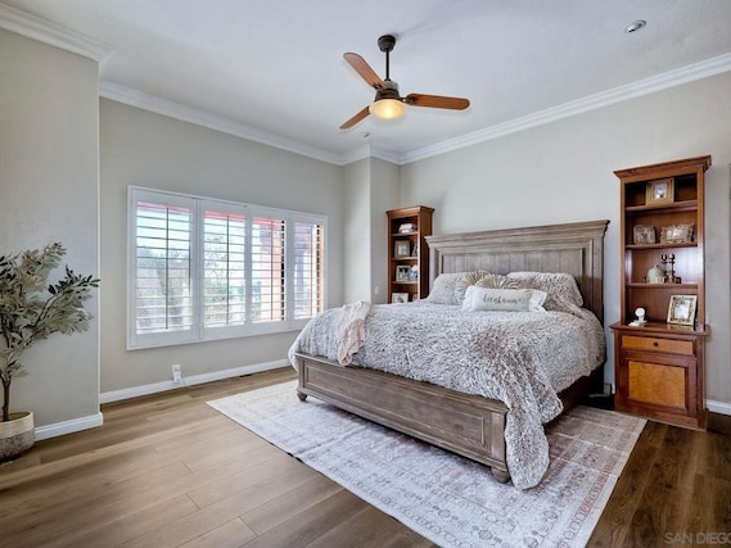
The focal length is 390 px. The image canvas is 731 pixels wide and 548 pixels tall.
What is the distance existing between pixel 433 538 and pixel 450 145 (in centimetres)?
472

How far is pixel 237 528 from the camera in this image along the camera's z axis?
1897 millimetres

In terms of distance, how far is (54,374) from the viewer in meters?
2.94

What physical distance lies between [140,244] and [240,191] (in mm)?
1327

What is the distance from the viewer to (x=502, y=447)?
2.24 metres

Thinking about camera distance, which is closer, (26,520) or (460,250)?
(26,520)

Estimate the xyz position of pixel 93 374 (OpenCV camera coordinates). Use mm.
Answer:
(-2209, 813, 3116)

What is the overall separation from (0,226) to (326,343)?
2540mm

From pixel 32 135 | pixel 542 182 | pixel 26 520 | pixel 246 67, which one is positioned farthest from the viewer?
pixel 542 182

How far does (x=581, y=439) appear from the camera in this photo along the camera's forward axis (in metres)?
2.84

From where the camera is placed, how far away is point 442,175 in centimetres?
548

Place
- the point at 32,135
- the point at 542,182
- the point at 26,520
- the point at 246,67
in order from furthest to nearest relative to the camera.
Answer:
the point at 542,182 > the point at 246,67 > the point at 32,135 > the point at 26,520

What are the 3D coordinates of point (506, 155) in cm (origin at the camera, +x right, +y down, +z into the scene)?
(176, -147, 481)

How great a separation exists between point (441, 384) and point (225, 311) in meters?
2.93

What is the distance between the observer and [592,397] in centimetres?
381

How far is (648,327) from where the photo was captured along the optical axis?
129 inches

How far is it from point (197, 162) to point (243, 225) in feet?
2.82

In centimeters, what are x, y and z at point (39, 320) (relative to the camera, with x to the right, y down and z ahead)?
(-236, 34, 278)

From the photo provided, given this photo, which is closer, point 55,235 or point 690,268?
point 55,235

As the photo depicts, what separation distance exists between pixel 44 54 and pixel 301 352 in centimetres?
314

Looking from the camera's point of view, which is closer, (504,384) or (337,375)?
(504,384)

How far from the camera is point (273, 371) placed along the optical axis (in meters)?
4.93

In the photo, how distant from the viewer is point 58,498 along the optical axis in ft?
7.02
